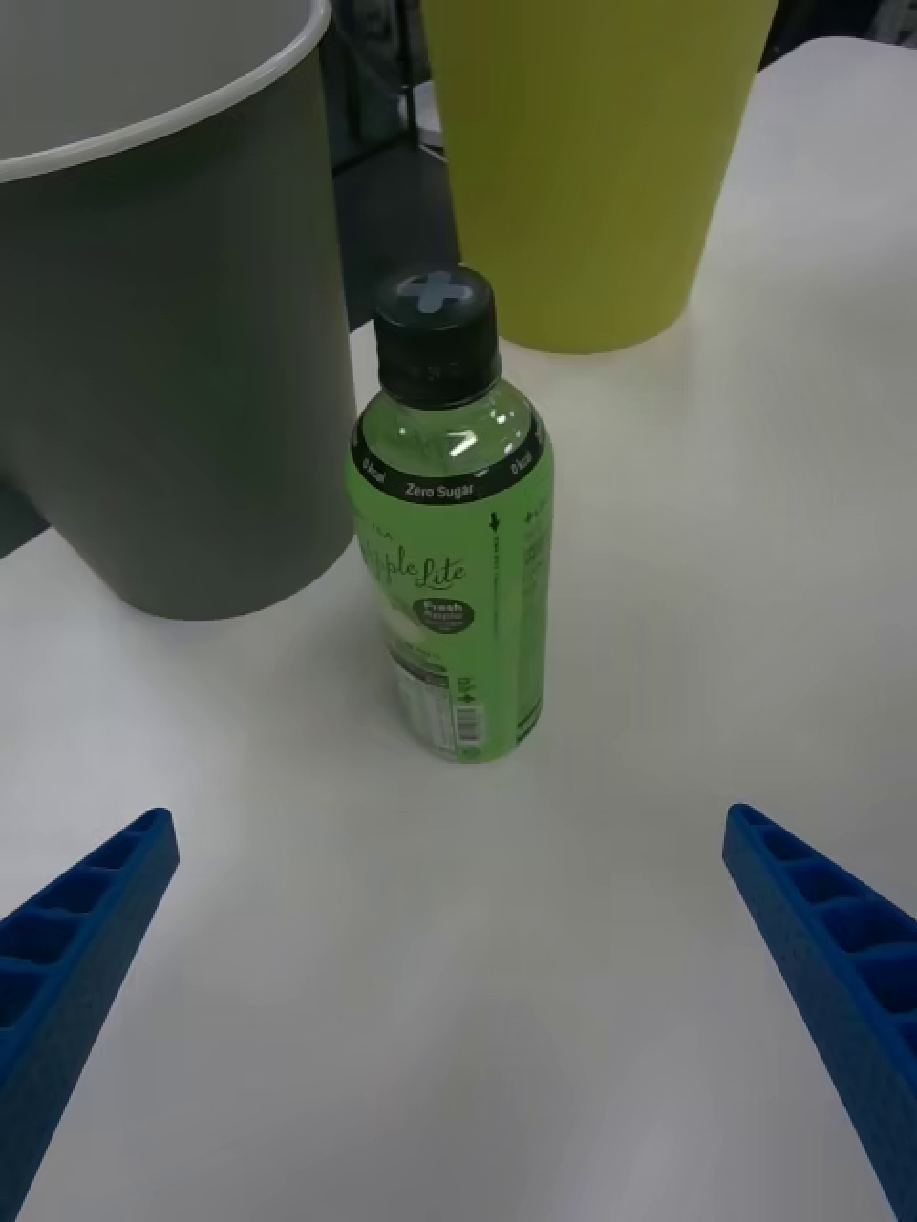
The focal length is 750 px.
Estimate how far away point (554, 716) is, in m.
0.343
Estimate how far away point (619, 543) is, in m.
0.400
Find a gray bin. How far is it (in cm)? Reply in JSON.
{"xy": [161, 325], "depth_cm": 24.9}
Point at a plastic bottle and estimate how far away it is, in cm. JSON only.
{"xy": [455, 573], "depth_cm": 22.0}
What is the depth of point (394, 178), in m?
2.186
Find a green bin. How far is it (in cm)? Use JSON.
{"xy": [591, 153], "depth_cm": 38.6}
